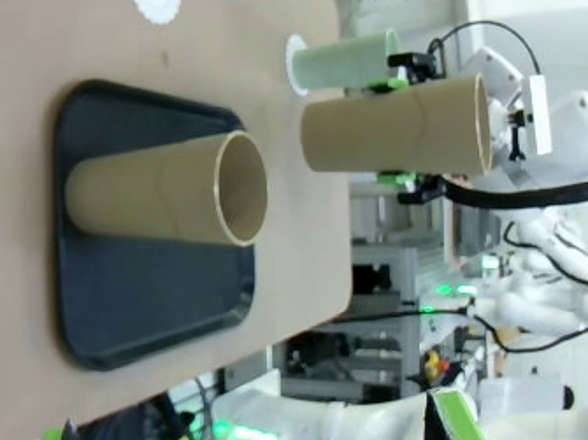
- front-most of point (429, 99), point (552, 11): point (429, 99)
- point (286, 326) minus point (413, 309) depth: -1634 mm
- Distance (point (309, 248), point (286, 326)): 139 mm
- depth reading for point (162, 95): 625 mm
